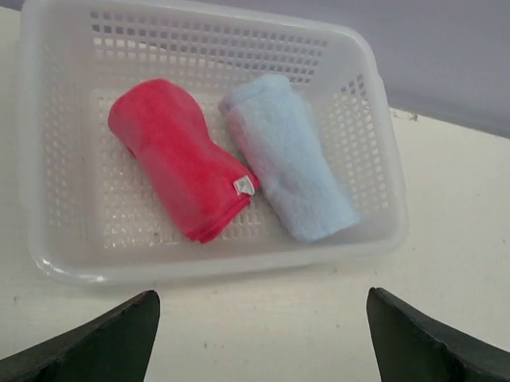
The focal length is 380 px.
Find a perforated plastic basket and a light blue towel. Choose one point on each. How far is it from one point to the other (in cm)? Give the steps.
Perforated plastic basket: pixel (99, 226), depth ~ 38.4 cm
Light blue towel: pixel (269, 117), depth ~ 40.2 cm
Offset across the image ~ 20.9 cm
Depth offset = 40.2 - 38.4 = 1.8 cm
Straight-line distance = sqrt(offset across the image**2 + depth offset**2) = sqrt(20.9**2 + 1.8**2) = 21.0 cm
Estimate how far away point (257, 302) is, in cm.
42.8
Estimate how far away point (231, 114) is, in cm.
41.5
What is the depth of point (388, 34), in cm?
42.8
